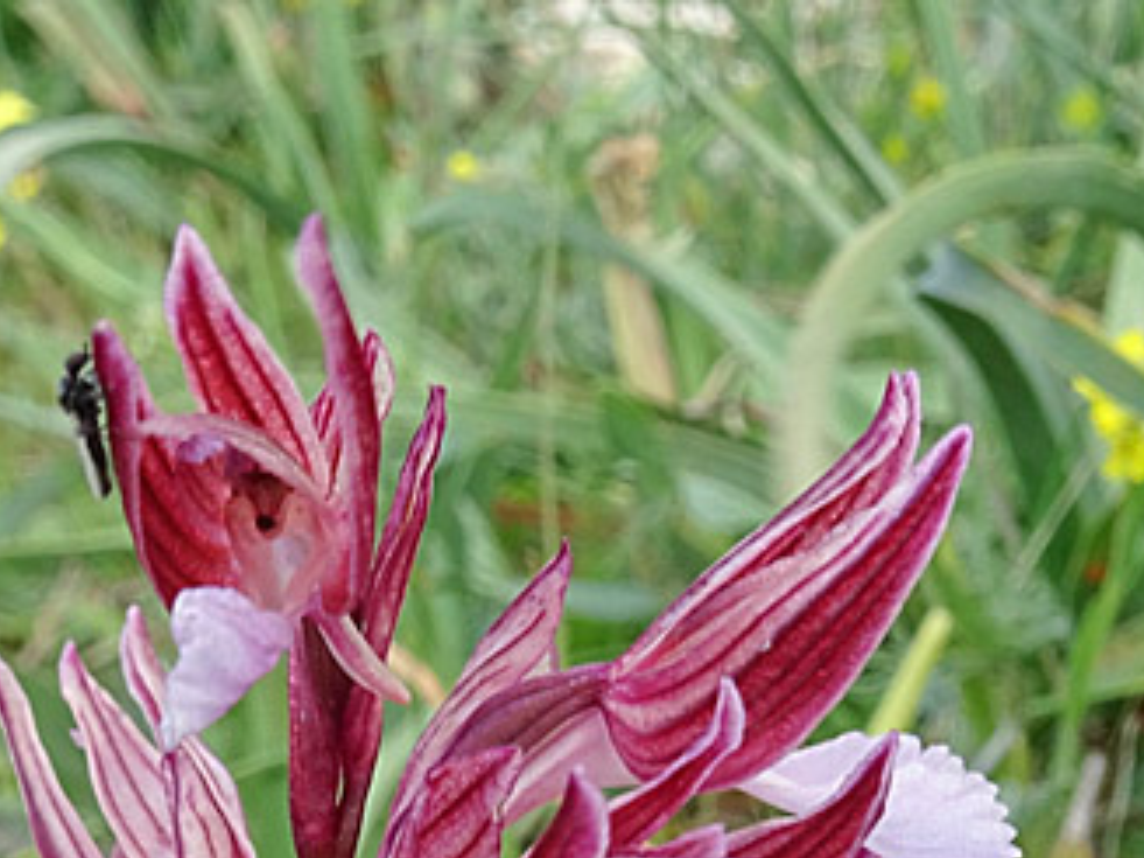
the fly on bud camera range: 16.2 centimetres
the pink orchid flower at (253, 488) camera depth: 16.1 centimetres
